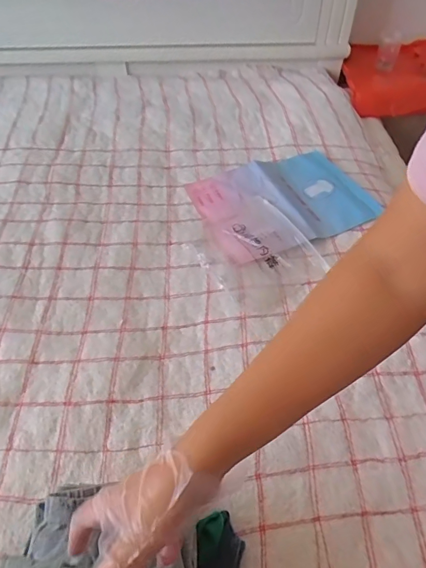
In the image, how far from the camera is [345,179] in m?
0.920

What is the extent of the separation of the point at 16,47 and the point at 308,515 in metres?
1.260

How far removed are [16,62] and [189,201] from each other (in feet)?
2.311

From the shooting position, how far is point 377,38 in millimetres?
1254

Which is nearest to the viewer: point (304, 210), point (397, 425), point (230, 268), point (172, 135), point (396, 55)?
point (397, 425)

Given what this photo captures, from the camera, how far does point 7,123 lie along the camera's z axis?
1.023 m

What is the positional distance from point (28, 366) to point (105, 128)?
67.1cm

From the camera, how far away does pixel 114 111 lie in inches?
43.48

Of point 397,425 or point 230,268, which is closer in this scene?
point 397,425

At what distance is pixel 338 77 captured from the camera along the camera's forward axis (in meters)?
1.330

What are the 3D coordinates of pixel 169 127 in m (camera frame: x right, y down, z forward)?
(-0.111, -0.396, 1.054)

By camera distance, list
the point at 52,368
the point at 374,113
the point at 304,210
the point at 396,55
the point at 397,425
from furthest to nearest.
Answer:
the point at 396,55 > the point at 374,113 > the point at 304,210 > the point at 52,368 > the point at 397,425

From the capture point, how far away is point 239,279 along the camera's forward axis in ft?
2.416

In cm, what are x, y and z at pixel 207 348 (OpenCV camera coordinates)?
(-0.9, 10.0, 65.1)

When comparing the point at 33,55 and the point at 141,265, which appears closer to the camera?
the point at 141,265

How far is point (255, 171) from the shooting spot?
92.8cm

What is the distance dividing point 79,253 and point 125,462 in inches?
15.27

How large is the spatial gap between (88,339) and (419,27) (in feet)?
4.461

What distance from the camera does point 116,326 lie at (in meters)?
0.671

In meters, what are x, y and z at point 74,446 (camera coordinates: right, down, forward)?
(-0.181, 0.212, 0.544)

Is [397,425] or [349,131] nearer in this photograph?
[397,425]

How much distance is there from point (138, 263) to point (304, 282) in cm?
30.0

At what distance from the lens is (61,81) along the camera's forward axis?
115.7cm
